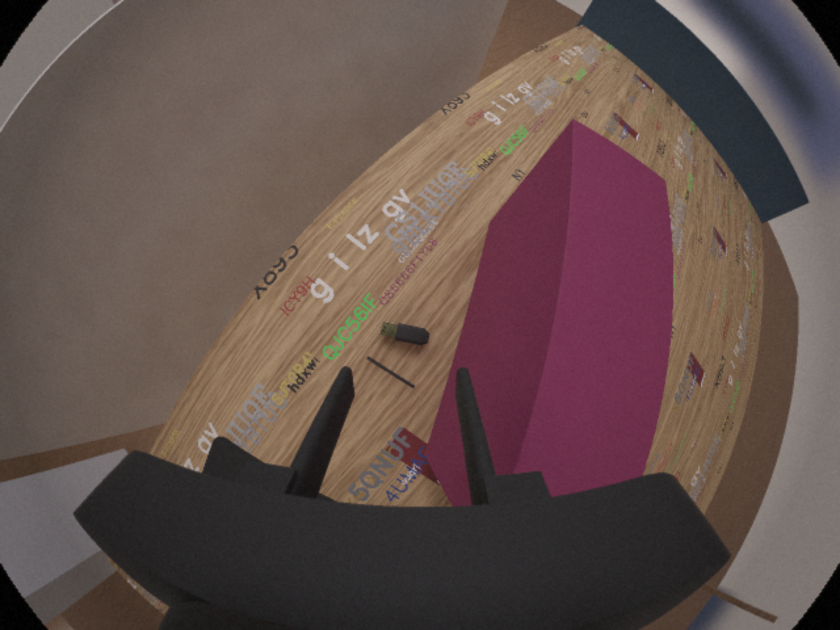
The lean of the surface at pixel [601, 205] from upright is 90 deg.
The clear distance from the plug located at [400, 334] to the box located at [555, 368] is 3 centimeters.
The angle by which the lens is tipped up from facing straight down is 12 deg.
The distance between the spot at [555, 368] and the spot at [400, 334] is 18 centimeters.
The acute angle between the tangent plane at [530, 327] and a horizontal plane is 90 deg.
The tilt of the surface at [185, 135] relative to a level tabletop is 90 deg.
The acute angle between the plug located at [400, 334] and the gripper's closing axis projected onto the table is 11 deg.
